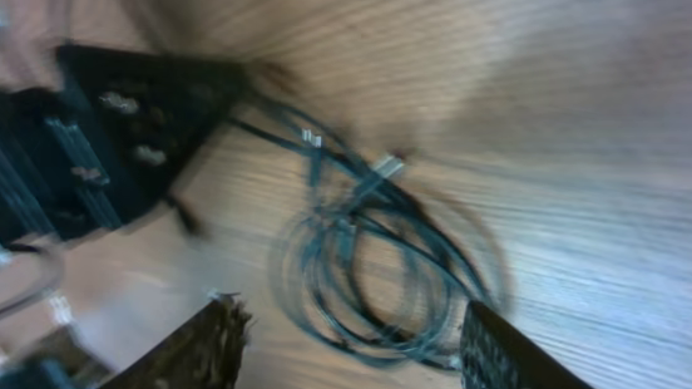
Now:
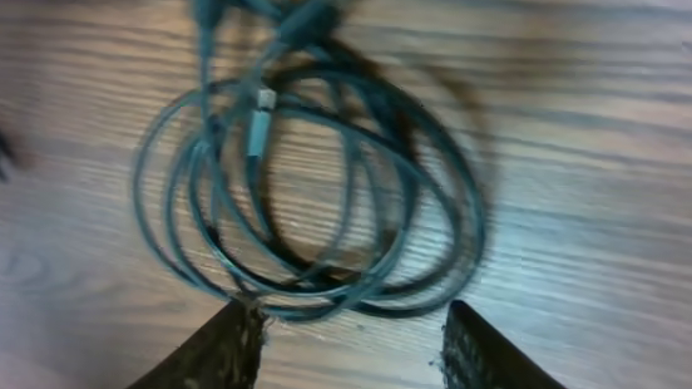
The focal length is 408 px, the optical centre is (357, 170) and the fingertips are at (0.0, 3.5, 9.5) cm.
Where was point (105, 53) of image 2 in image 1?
[258, 179]
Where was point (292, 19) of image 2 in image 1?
[363, 181]
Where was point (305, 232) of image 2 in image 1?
[381, 303]
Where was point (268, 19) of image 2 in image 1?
[352, 173]
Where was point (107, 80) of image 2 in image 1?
[258, 195]
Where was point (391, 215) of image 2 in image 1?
[437, 297]
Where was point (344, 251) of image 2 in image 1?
[407, 319]
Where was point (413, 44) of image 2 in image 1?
[444, 193]
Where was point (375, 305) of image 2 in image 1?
[434, 361]
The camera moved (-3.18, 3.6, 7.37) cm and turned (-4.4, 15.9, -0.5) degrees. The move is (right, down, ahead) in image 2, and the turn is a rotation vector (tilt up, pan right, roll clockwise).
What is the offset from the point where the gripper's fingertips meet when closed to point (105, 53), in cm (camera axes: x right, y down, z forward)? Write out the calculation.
Match in image 1: (258, 179)
Lens distortion: small
Without the rotation = (258, 179) rotated by (4.4, -15.9, 0.5) degrees = (126, 145)
Disparity in y = 145 - 53 = 92 px
Pixels from centre = 145 - 170 = -25 px
Depth = (focal length * move down - pixels from centre * move ahead) / disparity = (408 * 3.6 - (-25) * 7.37) / 92 = (1468.8 - (-184.25)) / 92 = 1653.05 / 92 = 18.0 cm
Right of the camera ≈ -11.3 cm
Down from the camera ≈ -5.2 cm
From the fingertips = (right, down, depth) - fingertips = (-11.3, -5.2, 18.0) - (0.0, 3.5, 9.5) = (-11.3, -8.7, 8.5) cm
Between the fingers? no
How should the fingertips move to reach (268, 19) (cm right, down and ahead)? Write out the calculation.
Match in image 1: (352, 173)
Lens distortion: small
Without the rotation = (352, 173) rotated by (4.4, -15.9, 0.5) degrees = (235, 140)
Disparity in y = 140 - 19 = 121 px
Pixels from centre = 140 - 170 = -30 px
Depth = (focal length * move down - pixels from centre * move ahead) / disparity = (408 * 3.6 - (-30) * 7.37) / 121 = (1468.8 - (-221.1)) / 121 = 1689.9 / 121 = 14.0 cm
Right of the camera = (x - centre x) * depth / focal length = (268 - 357) * 14.0 / 408 = -3.1 cm
Down from the camera = (y - centre y) * depth / focal length = (19 - 170) * 14.0 / 408 = -5.2 cm
From the fingertips = (right, down, depth) - fingertips = (-3.1, -5.2, 14.0) - (0.0, 3.5, 9.5) = (-3.1, -8.7, 4.5) cm
Between the fingers? no
